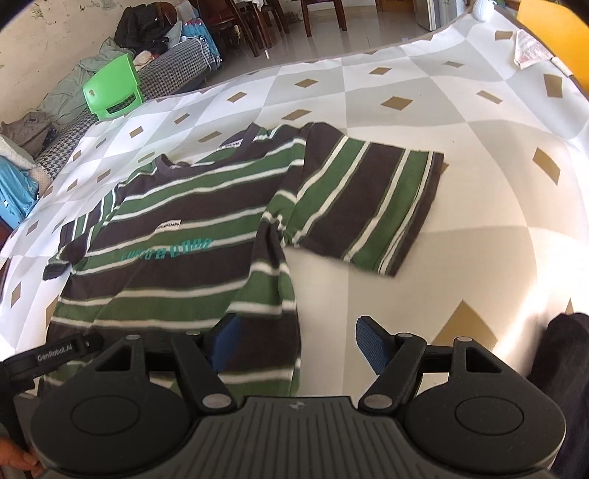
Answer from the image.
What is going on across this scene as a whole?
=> A striped garment lies spread out on a pale surface with a pattern of tan diamonds, with the dark gripper's fingers reaching in from the bottom edge. Behind it, clothes are piled up along the left side, and wooden chair legs stand on a shiny floor at the top.
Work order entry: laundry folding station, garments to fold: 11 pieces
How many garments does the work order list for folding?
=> 11 pieces
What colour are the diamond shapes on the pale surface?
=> The diamond shapes are tan.
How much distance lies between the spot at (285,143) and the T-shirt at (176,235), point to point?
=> Approximately 163 millimetres.
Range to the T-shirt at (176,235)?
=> The T-shirt at (176,235) sits about 281 millimetres away.
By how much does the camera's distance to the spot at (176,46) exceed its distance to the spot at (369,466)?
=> The spot at (176,46) sits 1253 millimetres further back.
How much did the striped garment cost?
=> The photo doesn't show what the striped garment cost, so I can't tell.
